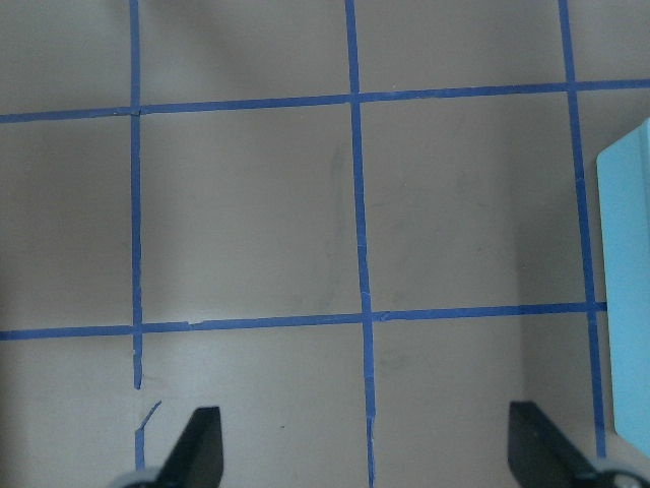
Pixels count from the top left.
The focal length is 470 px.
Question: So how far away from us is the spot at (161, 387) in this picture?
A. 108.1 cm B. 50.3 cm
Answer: B.

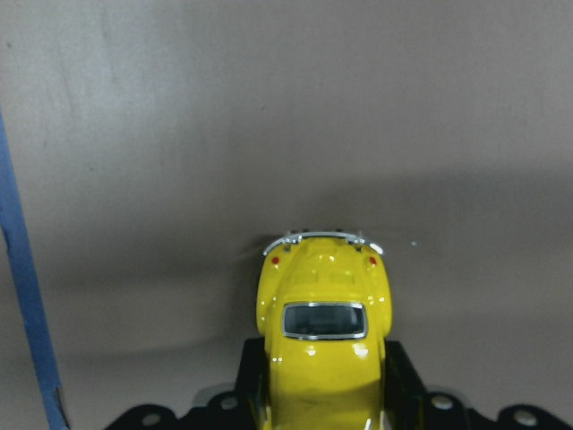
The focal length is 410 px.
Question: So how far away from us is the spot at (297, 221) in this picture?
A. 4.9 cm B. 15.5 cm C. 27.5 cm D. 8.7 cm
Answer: B.

